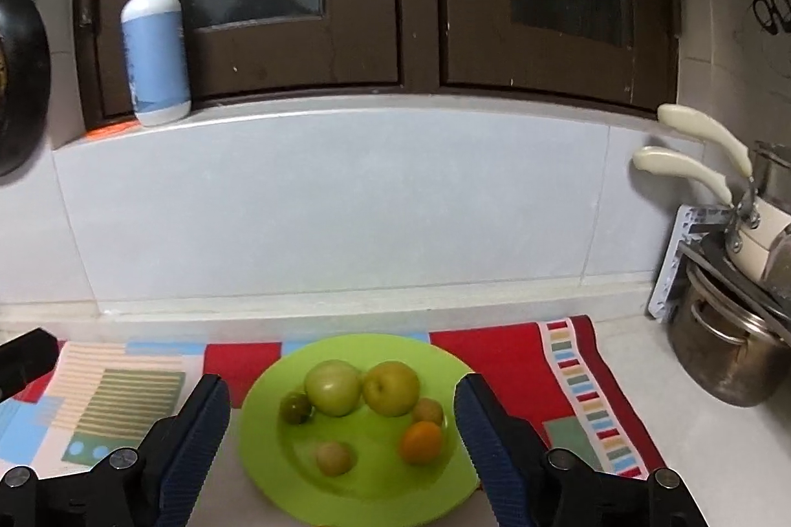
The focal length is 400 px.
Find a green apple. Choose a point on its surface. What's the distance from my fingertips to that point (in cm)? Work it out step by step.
Where the fingertips would meet: pixel (345, 379), depth ~ 12.9 cm
Green apple: pixel (332, 387), depth ~ 31.9 cm
Forward = object depth - fingertip depth = 31.9 - 12.9 = 19.0 cm
Right of the fingertips ~ -0.9 cm
Down from the fingertips ~ 6.0 cm
Distance = sqrt(forward**2 + right**2 + down**2) = sqrt(19.0**2 + (-0.9)**2 + 6.0**2) = 19.9 cm
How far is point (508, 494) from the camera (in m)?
0.07
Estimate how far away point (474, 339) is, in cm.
40.2
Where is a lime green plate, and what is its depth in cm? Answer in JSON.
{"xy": [272, 472], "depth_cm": 27.5}
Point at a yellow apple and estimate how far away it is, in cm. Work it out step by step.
Pixel: (391, 387)
Edge pixels: (362, 389), (420, 389)
Size in pixels = 420 - 362 = 58 px
Real size ~ 4.8 cm
Distance from the camera = focal length * real size / size in pixels = 400 * 4.8 / 58 = 33.1 cm
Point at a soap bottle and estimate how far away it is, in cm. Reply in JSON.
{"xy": [156, 44], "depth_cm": 29.3}
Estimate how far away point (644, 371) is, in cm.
34.6
